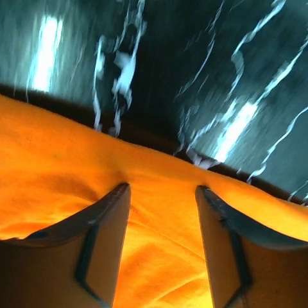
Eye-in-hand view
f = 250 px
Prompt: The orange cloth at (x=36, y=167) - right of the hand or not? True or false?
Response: false

